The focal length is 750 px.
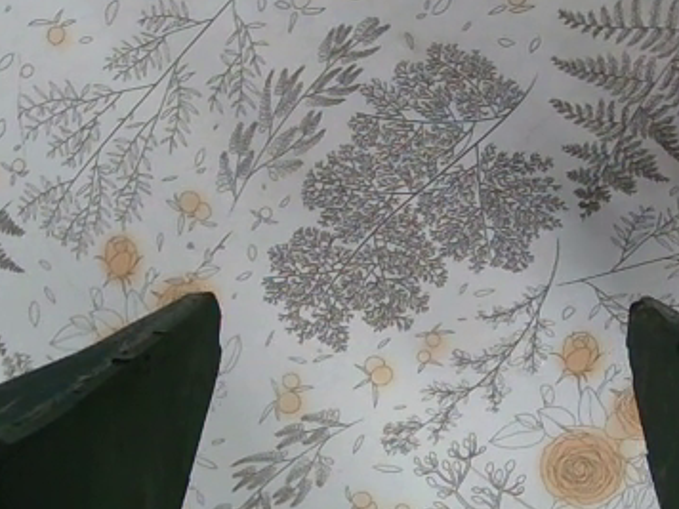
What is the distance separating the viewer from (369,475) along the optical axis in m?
0.368

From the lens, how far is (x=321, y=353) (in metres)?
0.360

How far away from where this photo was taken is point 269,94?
0.338 metres

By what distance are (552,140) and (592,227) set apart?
4.3 cm

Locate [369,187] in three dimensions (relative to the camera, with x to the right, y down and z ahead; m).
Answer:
(0.014, -0.030, 0.338)

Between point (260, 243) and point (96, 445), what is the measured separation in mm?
256

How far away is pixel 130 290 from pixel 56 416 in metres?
0.291

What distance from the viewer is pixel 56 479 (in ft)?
0.297

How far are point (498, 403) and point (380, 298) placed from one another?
0.244 feet

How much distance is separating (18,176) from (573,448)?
0.294 meters

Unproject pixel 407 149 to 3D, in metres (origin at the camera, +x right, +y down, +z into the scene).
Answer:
(0.031, -0.047, 0.330)

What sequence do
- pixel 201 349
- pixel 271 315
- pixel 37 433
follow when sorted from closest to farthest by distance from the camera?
pixel 37 433
pixel 201 349
pixel 271 315

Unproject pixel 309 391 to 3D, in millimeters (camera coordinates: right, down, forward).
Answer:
(-13, 66, 365)

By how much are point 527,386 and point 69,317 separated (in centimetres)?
22.5

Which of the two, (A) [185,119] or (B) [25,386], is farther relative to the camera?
(A) [185,119]

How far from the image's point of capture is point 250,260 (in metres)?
0.357

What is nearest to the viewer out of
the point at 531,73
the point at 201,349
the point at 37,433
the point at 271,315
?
the point at 37,433

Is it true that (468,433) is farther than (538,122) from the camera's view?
Yes

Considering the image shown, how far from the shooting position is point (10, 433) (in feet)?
0.273

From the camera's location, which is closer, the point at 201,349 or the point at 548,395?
the point at 201,349

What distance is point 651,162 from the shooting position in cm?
30.9

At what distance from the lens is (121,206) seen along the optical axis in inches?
14.38

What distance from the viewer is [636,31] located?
299 mm
